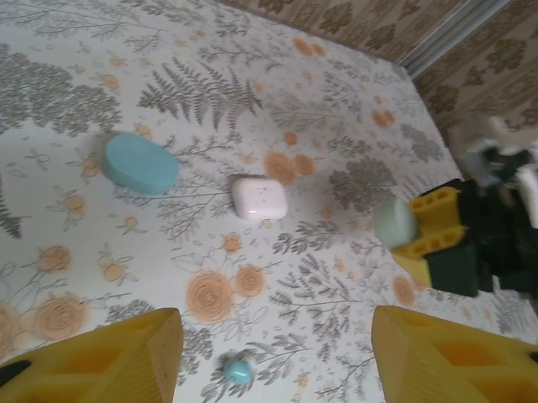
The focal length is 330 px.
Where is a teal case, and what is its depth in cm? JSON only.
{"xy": [140, 164], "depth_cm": 26.2}
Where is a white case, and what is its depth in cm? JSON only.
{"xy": [259, 198], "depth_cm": 32.0}
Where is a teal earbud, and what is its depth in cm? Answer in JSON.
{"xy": [238, 369], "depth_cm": 24.7}
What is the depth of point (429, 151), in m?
0.636
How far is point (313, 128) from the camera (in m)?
0.455
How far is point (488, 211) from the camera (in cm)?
25.2
